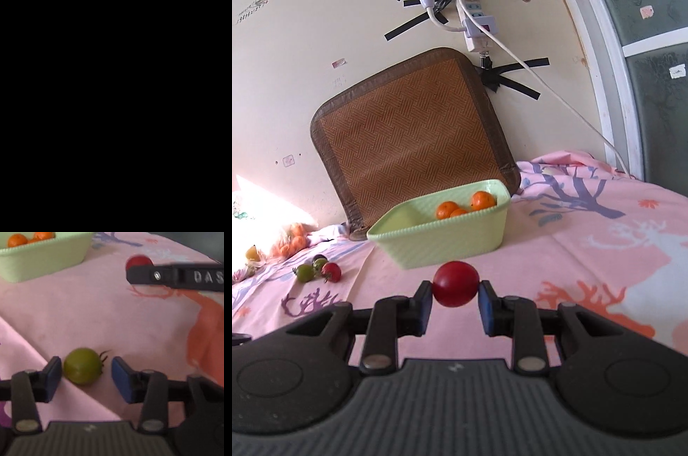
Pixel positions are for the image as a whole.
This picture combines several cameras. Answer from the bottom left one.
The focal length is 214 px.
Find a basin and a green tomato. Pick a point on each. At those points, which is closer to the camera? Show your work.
Basin: pixel (42, 259), depth ≈ 27.3 cm
Green tomato: pixel (83, 366), depth ≈ 14.2 cm
Compare the depths: 14.2 < 27.3
Closer to the camera: green tomato
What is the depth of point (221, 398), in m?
0.07
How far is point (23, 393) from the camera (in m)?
0.08
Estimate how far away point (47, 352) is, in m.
0.18
